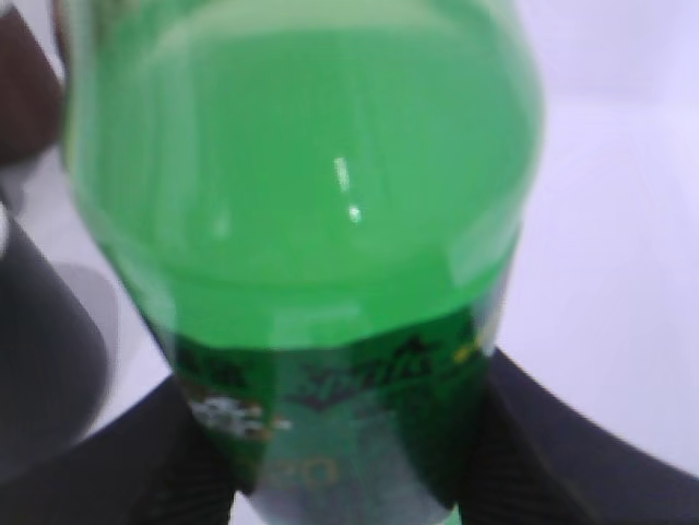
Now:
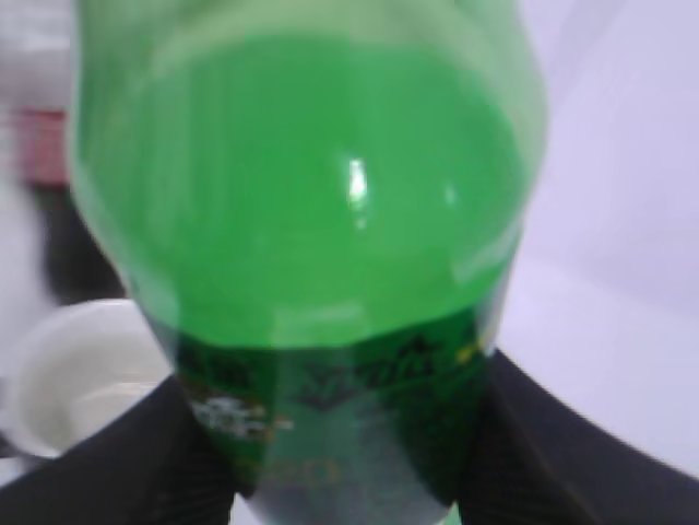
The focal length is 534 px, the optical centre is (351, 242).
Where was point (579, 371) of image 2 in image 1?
[609, 237]
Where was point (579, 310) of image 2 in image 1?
[599, 174]
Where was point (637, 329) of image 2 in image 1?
[675, 185]
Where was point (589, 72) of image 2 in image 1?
out of view
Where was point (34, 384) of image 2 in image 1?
out of view
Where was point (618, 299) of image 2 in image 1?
[646, 157]
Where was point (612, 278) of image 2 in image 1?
[635, 137]
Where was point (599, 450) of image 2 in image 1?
on the gripper
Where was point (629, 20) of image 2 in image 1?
out of view
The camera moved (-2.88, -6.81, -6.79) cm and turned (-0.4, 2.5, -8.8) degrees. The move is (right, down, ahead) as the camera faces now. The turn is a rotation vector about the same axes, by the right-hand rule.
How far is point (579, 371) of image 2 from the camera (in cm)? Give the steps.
Same point in image 1: (609, 237)
Lens distortion: small
Corrected for the turn = (609, 237) rotated by (0.4, -2.5, 8.8) degrees = (579, 270)
Parallax in y = 270 - 371 = -101 px
Pixels from centre = 270 - 242 = 28 px
Depth = (focal length * move down - pixels from centre * move ahead) / parallax = (534 * (-6.81) - 28 * (-6.79)) / (-101) = (-3636.54 - (-190.12)) / (-101) = -3446.42 / (-101) = 34.1 cm
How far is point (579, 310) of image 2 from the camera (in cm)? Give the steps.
Same point in image 1: (599, 174)
Lens distortion: small
Corrected for the turn = (599, 174) rotated by (0.4, -2.5, 8.8) degrees = (579, 208)
Parallax in y = 208 - 310 = -102 px
Pixels from centre = 208 - 242 = -34 px
Depth = (focal length * move down - pixels from centre * move ahead) / parallax = (534 * (-6.81) - (-34) * (-6.79)) / (-102) = (-3636.54 - 230.86) / (-102) = -3867.4 / (-102) = 37.9 cm
